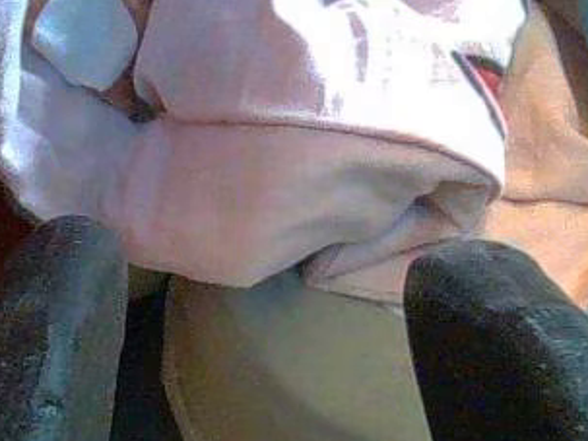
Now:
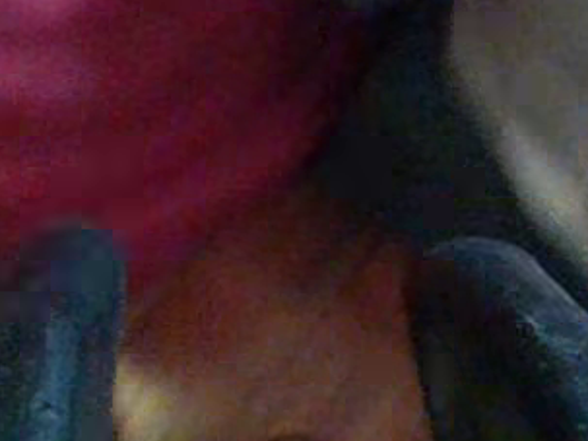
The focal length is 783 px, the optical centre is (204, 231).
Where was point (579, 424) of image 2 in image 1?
on the gripper
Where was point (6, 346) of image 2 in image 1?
on the gripper
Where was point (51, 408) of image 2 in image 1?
on the gripper
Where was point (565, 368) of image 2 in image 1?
on the gripper
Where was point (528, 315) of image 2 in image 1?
on the gripper
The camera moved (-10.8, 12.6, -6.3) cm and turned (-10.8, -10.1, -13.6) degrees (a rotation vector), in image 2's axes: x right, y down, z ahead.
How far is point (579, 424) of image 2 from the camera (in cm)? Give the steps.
Match in image 1: it moves with the camera, so can't triangulate
Depth ≈ 6.3 cm
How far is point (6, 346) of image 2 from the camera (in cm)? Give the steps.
Match in image 1: it moves with the camera, so can't triangulate
Depth ≈ 6.9 cm
